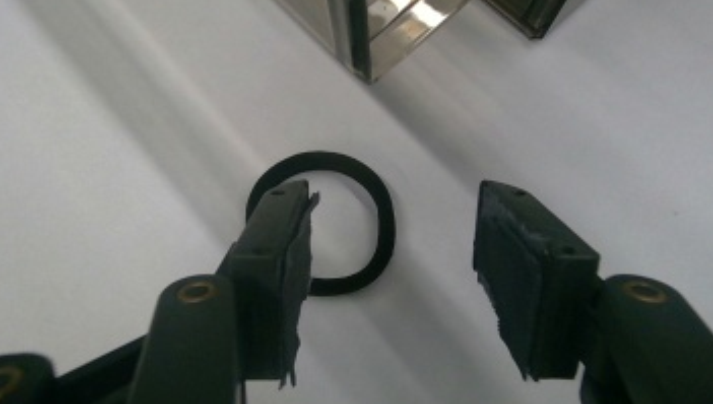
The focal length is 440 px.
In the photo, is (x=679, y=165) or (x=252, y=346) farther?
(x=679, y=165)

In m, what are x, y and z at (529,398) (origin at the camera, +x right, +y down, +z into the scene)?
(0.049, 0.056, 0.126)

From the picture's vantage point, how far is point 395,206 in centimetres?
14.0

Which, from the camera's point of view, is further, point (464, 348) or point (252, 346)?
point (464, 348)

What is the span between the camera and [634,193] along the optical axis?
0.462 ft

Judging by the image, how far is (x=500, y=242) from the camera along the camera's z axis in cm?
8.7

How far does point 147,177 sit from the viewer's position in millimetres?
144

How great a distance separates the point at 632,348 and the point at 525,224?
2.7cm

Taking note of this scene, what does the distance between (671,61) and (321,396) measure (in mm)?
162

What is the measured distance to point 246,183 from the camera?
14.3 centimetres

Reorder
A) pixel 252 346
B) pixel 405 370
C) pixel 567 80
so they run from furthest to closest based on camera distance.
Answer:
1. pixel 567 80
2. pixel 405 370
3. pixel 252 346

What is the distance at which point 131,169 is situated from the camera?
14.5 cm

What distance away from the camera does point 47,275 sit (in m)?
0.136

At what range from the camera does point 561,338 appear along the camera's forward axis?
7.3 centimetres

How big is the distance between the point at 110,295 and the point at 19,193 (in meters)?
0.048

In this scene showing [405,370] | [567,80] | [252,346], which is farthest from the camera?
[567,80]

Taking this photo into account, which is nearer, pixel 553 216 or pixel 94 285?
pixel 553 216

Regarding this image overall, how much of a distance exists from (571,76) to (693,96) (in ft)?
0.136

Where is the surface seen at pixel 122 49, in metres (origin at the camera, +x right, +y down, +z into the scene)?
(-0.084, -0.055, 0.156)

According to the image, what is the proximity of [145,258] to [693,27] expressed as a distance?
20.5 centimetres

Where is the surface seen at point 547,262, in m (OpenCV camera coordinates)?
(0.030, 0.010, 0.070)

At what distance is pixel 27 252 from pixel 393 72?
0.132 m

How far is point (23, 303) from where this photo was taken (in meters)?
0.133
